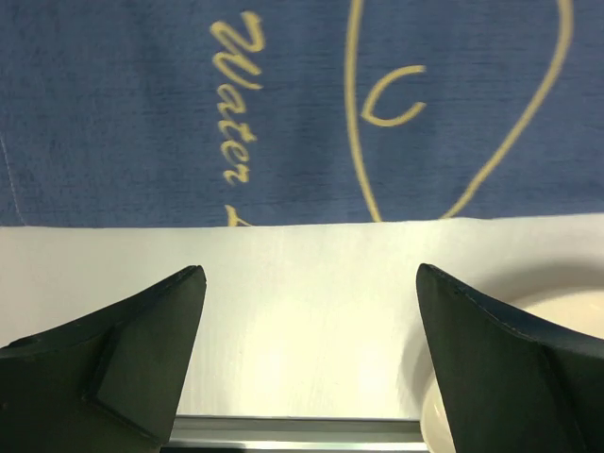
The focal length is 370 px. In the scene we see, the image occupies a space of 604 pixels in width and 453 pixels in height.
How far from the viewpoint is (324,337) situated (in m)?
0.27

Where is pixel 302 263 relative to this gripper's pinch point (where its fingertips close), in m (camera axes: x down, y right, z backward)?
(0.005, -0.004, -0.091)

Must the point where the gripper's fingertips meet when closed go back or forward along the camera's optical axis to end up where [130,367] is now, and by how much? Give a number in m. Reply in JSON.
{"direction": "back", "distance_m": 0.059}

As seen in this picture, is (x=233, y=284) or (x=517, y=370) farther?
(x=233, y=284)

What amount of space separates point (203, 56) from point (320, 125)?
69 mm

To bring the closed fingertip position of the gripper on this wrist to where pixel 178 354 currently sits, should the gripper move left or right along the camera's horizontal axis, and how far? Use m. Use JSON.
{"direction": "left", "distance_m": 0.043}

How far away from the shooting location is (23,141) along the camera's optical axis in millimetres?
197

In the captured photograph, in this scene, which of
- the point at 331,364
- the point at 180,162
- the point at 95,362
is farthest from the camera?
the point at 331,364

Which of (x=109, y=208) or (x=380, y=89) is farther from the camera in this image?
(x=109, y=208)

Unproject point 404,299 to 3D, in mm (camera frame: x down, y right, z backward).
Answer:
(50, 68, -257)

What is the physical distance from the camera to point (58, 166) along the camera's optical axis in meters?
0.20

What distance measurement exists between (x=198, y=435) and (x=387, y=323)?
0.18 m

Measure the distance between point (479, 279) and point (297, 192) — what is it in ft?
0.46

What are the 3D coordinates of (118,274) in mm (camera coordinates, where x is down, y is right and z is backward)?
(30, -122, -236)

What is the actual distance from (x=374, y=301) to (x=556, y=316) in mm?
131

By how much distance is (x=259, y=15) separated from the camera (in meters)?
0.18

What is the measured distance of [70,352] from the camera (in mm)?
68

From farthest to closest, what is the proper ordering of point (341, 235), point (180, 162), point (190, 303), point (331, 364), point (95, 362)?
point (331, 364) > point (341, 235) > point (180, 162) > point (190, 303) > point (95, 362)

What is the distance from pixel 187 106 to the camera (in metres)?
0.19

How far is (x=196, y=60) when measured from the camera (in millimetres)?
184

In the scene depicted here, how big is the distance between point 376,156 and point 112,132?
14.5cm

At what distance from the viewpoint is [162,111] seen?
0.634 ft

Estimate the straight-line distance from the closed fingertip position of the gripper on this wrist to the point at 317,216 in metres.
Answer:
0.08

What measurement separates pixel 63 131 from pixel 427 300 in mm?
201

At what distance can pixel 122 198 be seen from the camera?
0.702 feet

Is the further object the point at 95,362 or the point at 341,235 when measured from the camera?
the point at 341,235

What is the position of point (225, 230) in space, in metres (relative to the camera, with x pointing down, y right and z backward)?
(0.002, -0.050, -0.228)
